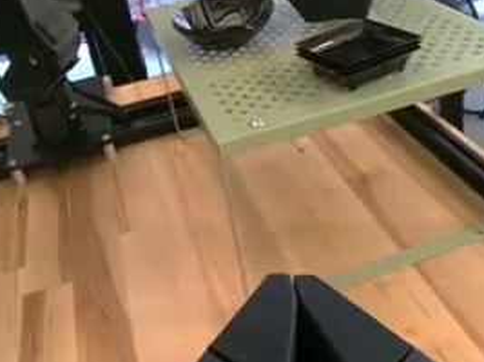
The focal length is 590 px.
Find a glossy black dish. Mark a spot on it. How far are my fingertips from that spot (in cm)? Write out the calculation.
Where the fingertips would meet: at (300, 299), depth ≈ 10.9 cm
Glossy black dish: at (218, 22), depth ≈ 48.2 cm
Forward = object depth - fingertip depth = 48.2 - 10.9 = 37.3 cm
Right of the fingertips ≈ -3.1 cm
Down from the fingertips ≈ -16.3 cm
Distance = sqrt(forward^2 + right^2 + down^2) = sqrt(37.3^2 + (-3.1)^2 + (-16.3)^2) = 40.8 cm
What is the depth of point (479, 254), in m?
0.458
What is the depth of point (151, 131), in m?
0.700
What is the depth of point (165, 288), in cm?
48.4
